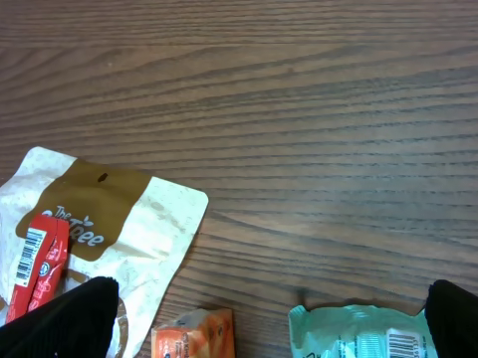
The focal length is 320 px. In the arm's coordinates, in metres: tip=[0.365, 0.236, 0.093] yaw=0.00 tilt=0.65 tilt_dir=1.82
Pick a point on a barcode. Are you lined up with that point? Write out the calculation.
Barcode: pixel (36, 235)
Going straight down, the gripper lands at: (305, 269)
Error right in the picture ≈ -0.160 m
Error up in the picture ≈ 0.019 m
Picture right, in the arm's axes = (cos(yaw), sin(yaw)) = (cos(0.00), sin(0.00)) = (1.000, 0.000)
Picture up, in the arm's axes = (-sin(yaw), cos(yaw)) = (0.000, 1.000)
Move = error right · picture right + error up · picture up = -0.160 · (1.000, 0.000) + 0.019 · (0.000, 1.000) = (-0.160, 0.019) m
New position = tip + move = (0.365, 0.236) + (-0.160, 0.019) = (0.205, 0.255) m
Length of the move = √((-0.160)² + 0.019²) = 0.161 m
Lined up (within 0.02 m)? 0.161 ≥ 0.02, so no
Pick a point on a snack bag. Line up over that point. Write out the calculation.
Snack bag: pixel (198, 337)
Going straight down, the gripper lands at: (305, 269)
Error right in the picture ≈ -0.046 m
Error up in the picture ≈ -0.028 m
Picture right, in the arm's axes = (cos(yaw), sin(yaw)) = (cos(0.00), sin(0.00)) = (1.000, 0.000)
Picture up, in the arm's axes = (-sin(yaw), cos(yaw)) = (0.000, 1.000)
Move = error right · picture right + error up · picture up = -0.046 · (1.000, 0.000) + (-0.028) · (0.000, 1.000) = (-0.046, -0.028) m
New position = tip + move = (0.365, 0.236) + (-0.046, -0.028) = (0.319, 0.208) m
Length of the move = √((-0.046)² + (-0.028)²) = 0.054 m
Already lined up (within 0.02 m)? 0.054 ≥ 0.02, so no
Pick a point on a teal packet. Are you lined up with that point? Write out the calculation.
Teal packet: pixel (355, 331)
Going straight down, the gripper lands at: (305, 269)
Error right in the picture ≈ 0.026 m
Error up in the picture ≈ -0.029 m
Picture right, in the arm's axes = (cos(yaw), sin(yaw)) = (cos(0.00), sin(0.00)) = (1.000, 0.000)
Picture up, in the arm's axes = (-sin(yaw), cos(yaw)) = (0.000, 1.000)
Move = error right · picture right + error up · picture up = 0.026 · (1.000, 0.000) + (-0.029) · (0.000, 1.000) = (0.026, -0.029) m
New position = tip + move = (0.365, 0.236) + (0.026, -0.029) = (0.391, 0.207) m
Length of the move = √(0.026² + (-0.029)²) = 0.039 m
Lined up (within 0.02 m)? 0.039 ≥ 0.02, so no
